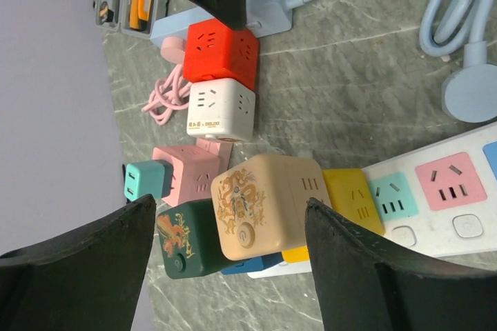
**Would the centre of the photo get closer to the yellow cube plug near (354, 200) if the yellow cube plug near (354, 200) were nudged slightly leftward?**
yes

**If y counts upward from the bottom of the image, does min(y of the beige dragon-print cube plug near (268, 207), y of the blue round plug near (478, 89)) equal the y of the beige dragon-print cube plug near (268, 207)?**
yes

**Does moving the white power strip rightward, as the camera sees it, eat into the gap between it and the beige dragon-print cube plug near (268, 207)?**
no

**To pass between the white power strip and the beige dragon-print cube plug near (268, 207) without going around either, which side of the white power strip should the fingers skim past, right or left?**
left

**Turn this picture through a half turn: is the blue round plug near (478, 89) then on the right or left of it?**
left

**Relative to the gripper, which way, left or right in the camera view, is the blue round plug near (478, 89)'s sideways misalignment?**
right

